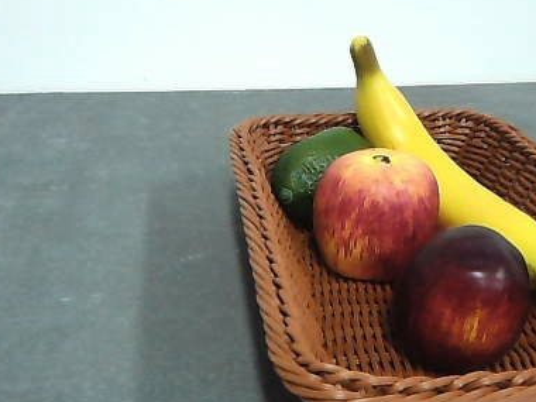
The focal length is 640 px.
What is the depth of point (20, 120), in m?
0.62
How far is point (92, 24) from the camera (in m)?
0.67
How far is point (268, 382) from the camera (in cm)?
31.0
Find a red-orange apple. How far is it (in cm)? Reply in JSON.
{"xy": [377, 193], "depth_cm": 33.2}
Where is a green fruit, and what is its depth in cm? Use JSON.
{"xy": [299, 169], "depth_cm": 39.8}
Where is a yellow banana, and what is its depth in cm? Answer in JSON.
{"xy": [390, 123], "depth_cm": 41.3}
